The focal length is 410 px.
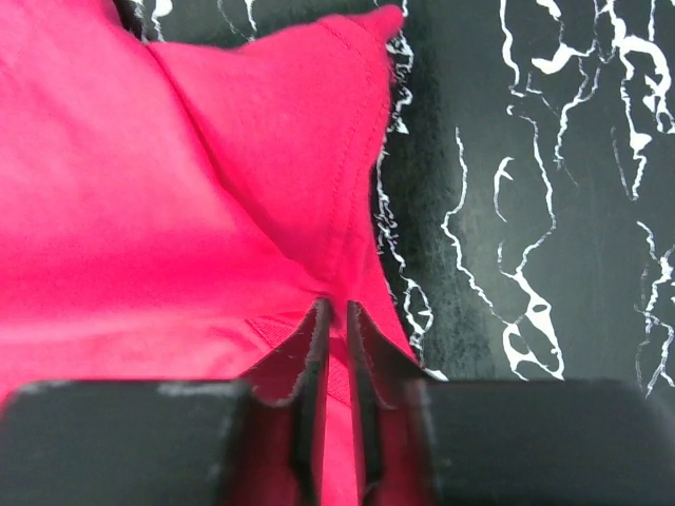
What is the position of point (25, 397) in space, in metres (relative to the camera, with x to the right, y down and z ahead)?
(-0.026, 0.012, 0.034)

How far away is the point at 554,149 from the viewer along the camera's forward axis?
0.175 meters

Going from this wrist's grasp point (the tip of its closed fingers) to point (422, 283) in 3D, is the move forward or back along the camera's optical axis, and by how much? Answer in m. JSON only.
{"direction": "forward", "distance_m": 0.040}

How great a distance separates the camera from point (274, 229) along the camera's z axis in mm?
169

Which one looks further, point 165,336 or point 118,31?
point 165,336

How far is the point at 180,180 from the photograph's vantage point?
162mm

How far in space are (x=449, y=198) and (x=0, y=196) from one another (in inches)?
7.40

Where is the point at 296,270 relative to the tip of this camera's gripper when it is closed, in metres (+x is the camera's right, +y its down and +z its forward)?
(-0.016, -0.014, 0.015)

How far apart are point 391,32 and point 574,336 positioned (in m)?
0.159

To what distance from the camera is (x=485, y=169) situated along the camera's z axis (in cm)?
17.8

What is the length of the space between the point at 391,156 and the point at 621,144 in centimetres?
9.8

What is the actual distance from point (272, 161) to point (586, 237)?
14.1 centimetres

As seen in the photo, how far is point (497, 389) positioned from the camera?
0.117ft

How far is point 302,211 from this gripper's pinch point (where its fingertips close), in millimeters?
45

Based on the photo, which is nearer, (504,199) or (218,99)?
(218,99)

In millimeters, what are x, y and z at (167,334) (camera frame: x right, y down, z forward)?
(-77, 34, 181)

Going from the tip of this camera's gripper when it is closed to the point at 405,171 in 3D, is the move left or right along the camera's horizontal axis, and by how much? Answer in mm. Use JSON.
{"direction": "right", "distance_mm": 29}

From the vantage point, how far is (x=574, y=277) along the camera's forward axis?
188mm

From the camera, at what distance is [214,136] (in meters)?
0.161

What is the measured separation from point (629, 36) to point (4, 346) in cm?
29.8

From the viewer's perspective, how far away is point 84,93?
0.521 feet

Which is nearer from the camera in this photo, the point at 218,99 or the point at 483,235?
the point at 218,99

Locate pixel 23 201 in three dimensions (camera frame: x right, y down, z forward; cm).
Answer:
(-13.1, -2.3, 16.8)

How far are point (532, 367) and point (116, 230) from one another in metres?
0.197

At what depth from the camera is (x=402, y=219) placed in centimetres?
18.3
